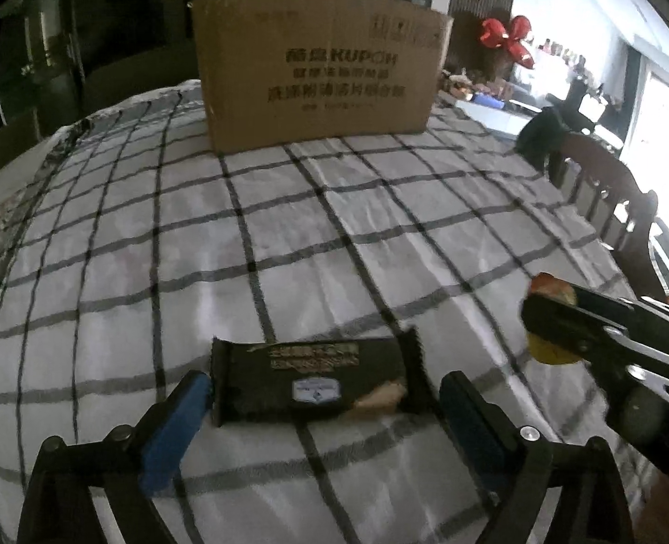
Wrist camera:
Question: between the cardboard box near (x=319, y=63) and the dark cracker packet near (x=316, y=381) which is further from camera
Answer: The cardboard box.

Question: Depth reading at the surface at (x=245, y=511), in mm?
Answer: 79 mm.

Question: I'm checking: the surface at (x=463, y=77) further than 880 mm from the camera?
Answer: Yep.

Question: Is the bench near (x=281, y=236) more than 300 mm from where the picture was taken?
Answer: Nope.

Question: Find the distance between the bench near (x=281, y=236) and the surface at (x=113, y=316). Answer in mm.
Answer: 112 mm.

